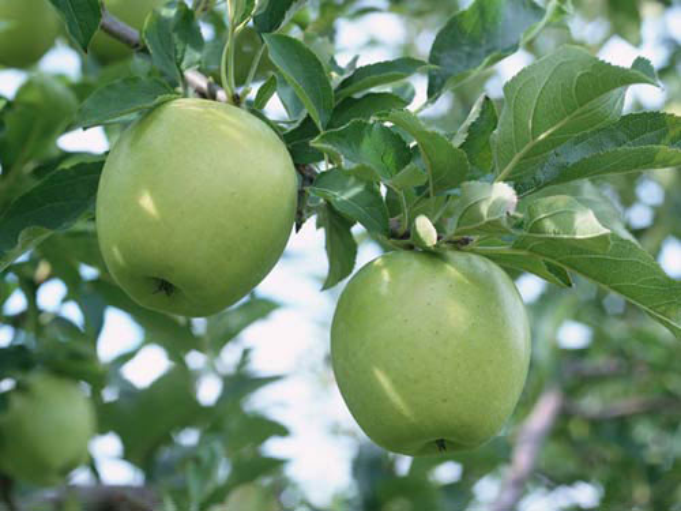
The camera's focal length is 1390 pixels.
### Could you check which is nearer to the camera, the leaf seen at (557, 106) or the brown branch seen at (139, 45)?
The leaf.

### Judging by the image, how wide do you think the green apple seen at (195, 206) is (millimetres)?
~80 mm.

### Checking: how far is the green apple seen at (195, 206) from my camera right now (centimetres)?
~50.8 cm.

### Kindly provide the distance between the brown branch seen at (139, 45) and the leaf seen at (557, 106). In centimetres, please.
~20.9 cm.

